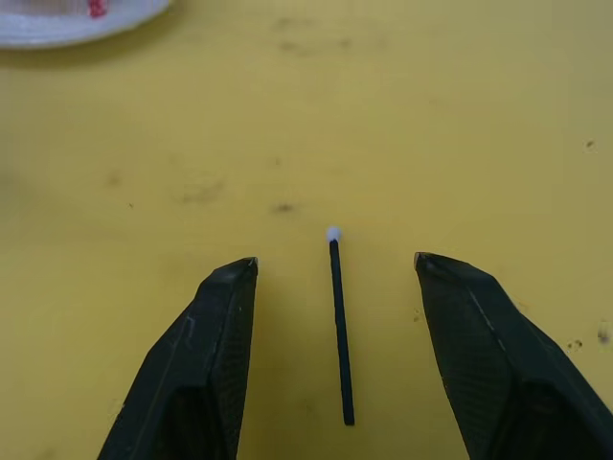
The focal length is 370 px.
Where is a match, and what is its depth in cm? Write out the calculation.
Location: (341, 326)
Opposite edges: (333, 227), (348, 425)
Apparent size = √((348 - 333)² + (425 - 227)²) = 199 px
Physical size ≈ 5.7 cm
Depth = focal length · physical size / apparent size = 370 · 5.7 / 199 = 10.6 cm
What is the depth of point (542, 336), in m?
0.067
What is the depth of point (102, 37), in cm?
18.3
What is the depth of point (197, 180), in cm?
13.3
